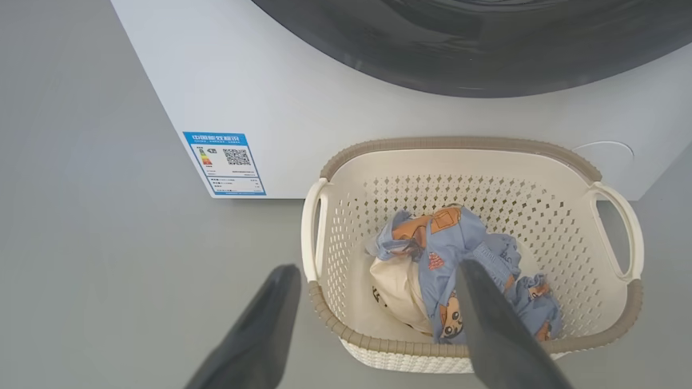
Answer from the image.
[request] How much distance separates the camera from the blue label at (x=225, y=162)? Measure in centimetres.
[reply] 46.4 cm
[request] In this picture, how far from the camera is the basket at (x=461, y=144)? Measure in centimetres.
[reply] 41.0 cm
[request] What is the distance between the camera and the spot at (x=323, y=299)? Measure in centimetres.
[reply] 32.3 cm
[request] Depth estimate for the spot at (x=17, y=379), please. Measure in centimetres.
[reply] 41.3 cm
